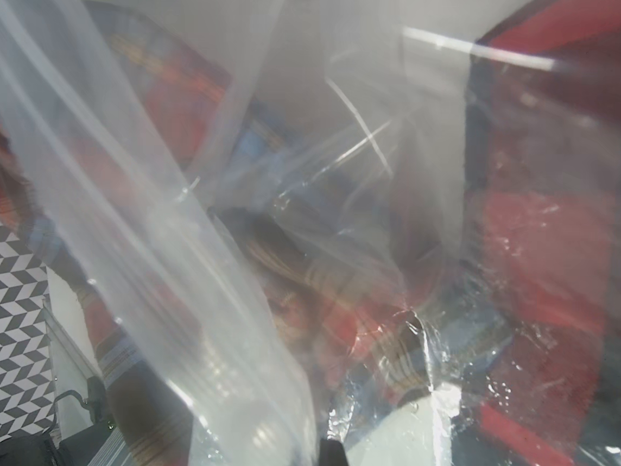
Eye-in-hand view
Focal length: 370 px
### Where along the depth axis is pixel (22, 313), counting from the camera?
approximately 22.6 in

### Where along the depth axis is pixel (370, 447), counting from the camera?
approximately 7.7 in

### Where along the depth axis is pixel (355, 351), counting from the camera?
approximately 7.3 in

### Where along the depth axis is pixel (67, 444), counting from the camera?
approximately 15.4 in

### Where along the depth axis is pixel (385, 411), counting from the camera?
approximately 7.3 in

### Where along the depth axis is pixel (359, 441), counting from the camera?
approximately 7.7 in

